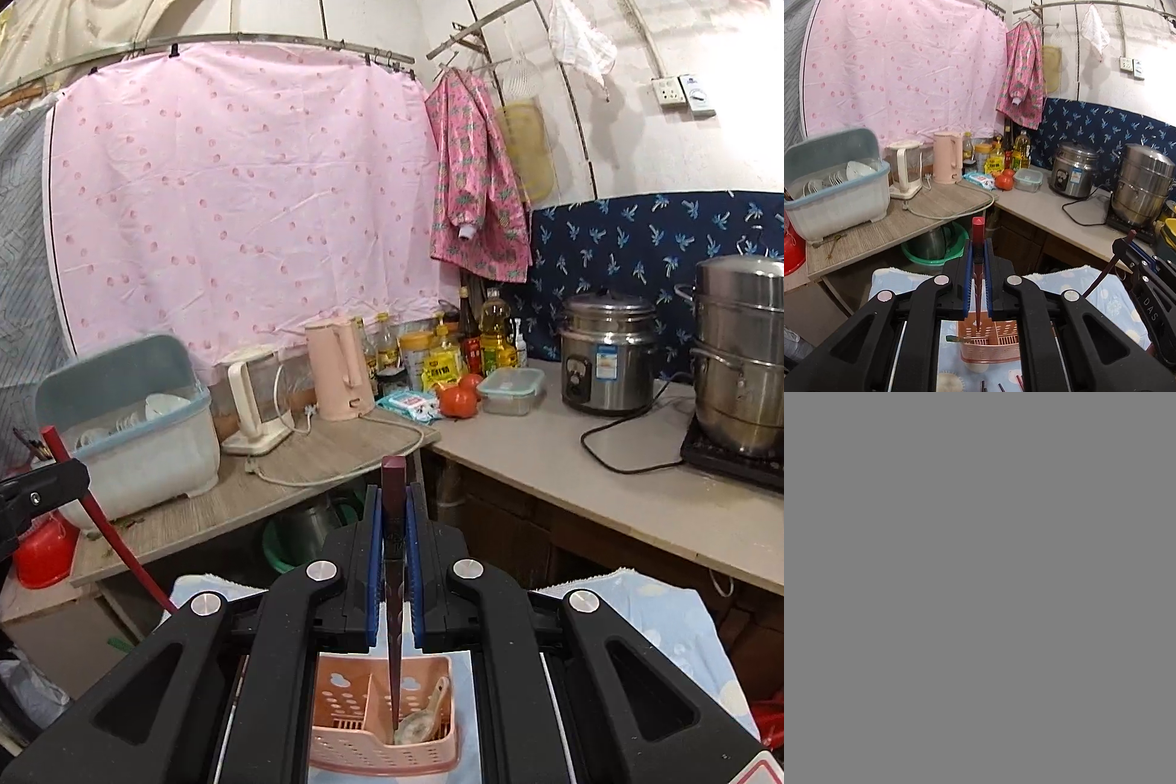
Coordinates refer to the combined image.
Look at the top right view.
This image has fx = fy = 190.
I want the one farther from the camera, the pink kettle at column 947, row 157 or the light blue cloth at column 1113, row 299.
From the camera's viewpoint, the farther of the pink kettle at column 947, row 157 and the light blue cloth at column 1113, row 299 is the pink kettle.
In this picture, how far from the camera is the red chopstick at column 978, row 225?
By my estimate, the red chopstick at column 978, row 225 is 10.9cm from the camera.
How long is the pink kettle at column 947, row 157 physically?
At its longest, the pink kettle at column 947, row 157 measures roughly 25.3cm.
If you measured straight from the dish box at column 836, row 193 to the pink kettle at column 947, row 157 with a ruler, what would you get?
A string stretched from the dish box at column 836, row 193 to the pink kettle at column 947, row 157 would measure 53.0cm.
